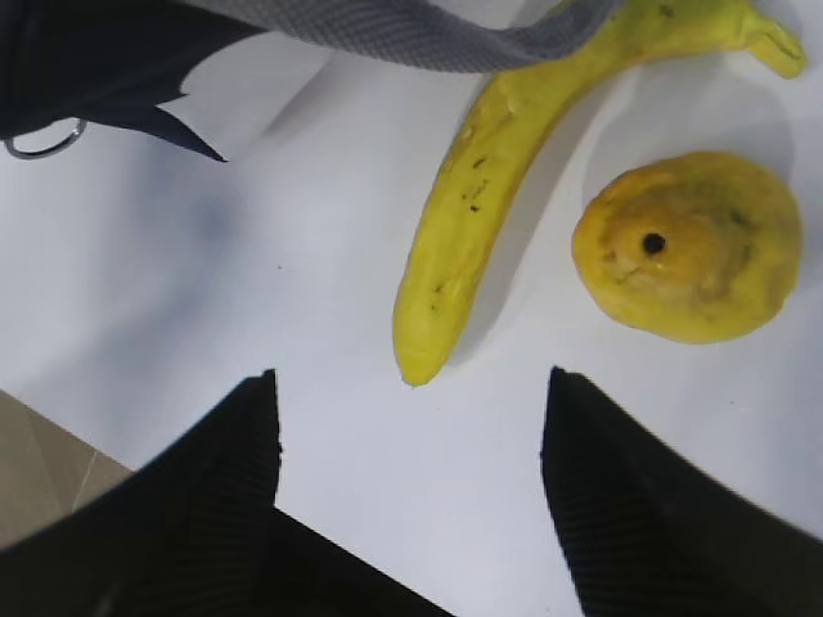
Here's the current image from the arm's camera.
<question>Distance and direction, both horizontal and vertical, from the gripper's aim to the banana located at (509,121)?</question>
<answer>Aiming the tool tip at the banana located at (509,121) without moving forward requires 3.9 centimeters to the right and 3.3 centimeters up.</answer>
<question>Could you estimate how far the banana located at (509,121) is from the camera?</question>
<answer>The distance from the camera to the banana located at (509,121) is 22.9 centimeters.</answer>
